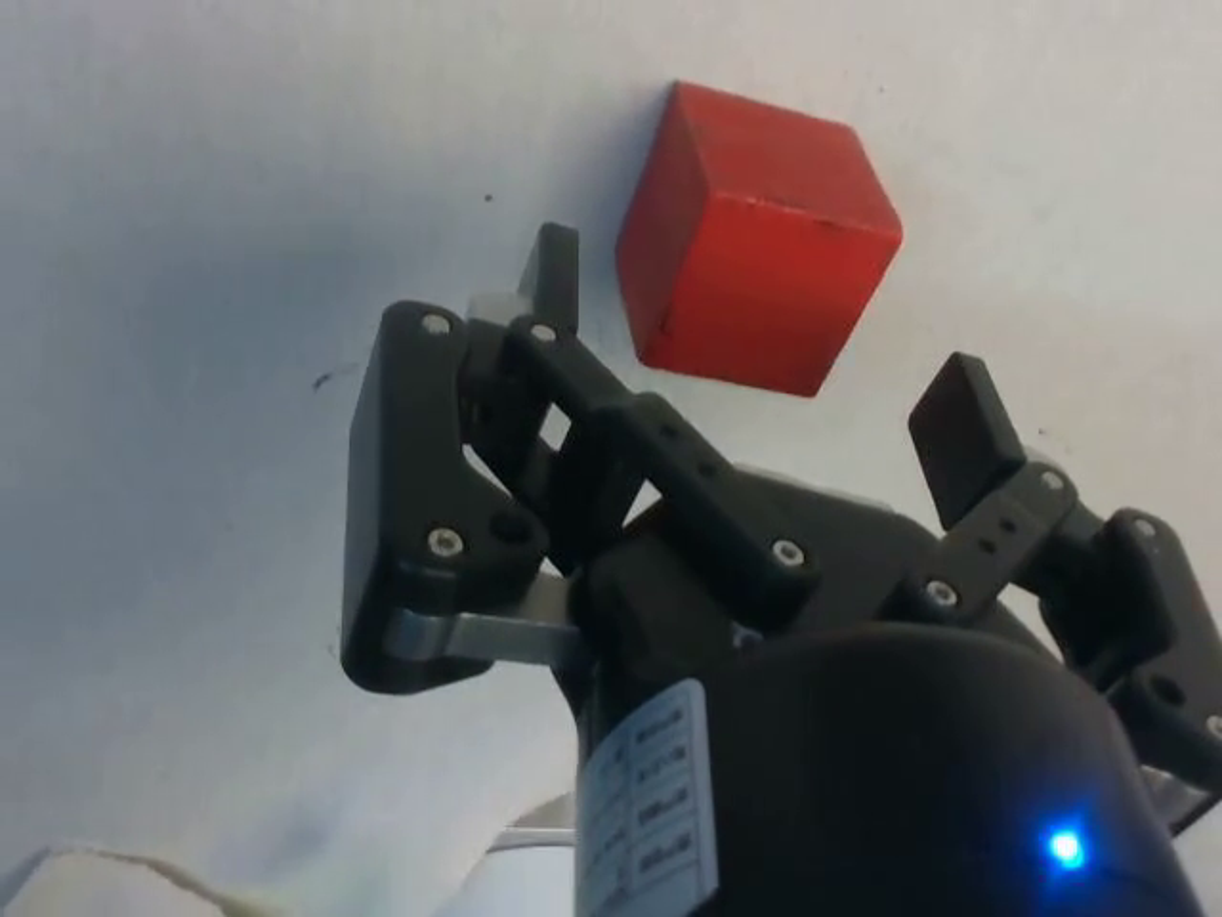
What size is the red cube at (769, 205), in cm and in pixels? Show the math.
True span ≈ 6.9 cm
Endpoints: (722, 380), (795, 111)
Span in pixels = √((795 − 722)² + (380 − 111)²) = 279 px
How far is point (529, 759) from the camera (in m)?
0.484
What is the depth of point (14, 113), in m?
0.271
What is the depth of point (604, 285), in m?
0.322
